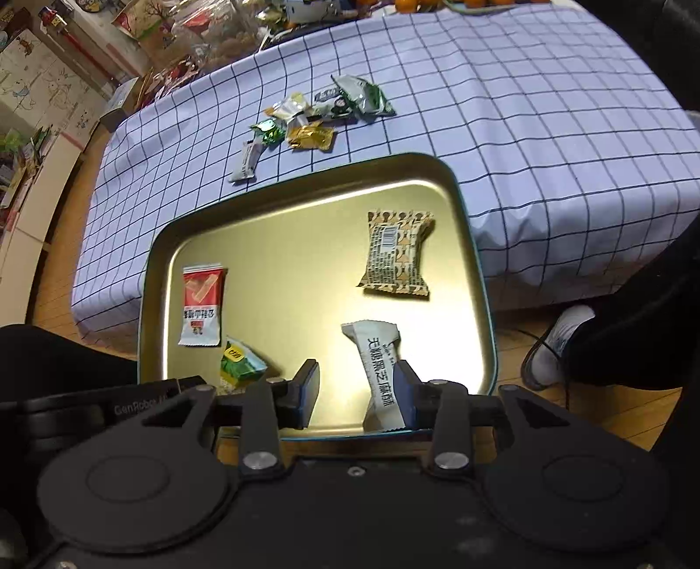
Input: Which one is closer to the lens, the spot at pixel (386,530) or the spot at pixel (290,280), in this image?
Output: spot at pixel (386,530)
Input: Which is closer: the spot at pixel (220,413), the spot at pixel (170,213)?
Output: spot at pixel (220,413)
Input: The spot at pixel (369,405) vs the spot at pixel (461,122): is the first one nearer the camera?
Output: yes
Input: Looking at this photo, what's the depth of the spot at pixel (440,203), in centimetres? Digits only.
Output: 25.3
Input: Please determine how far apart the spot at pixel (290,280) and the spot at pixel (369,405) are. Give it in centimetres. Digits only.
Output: 12.1
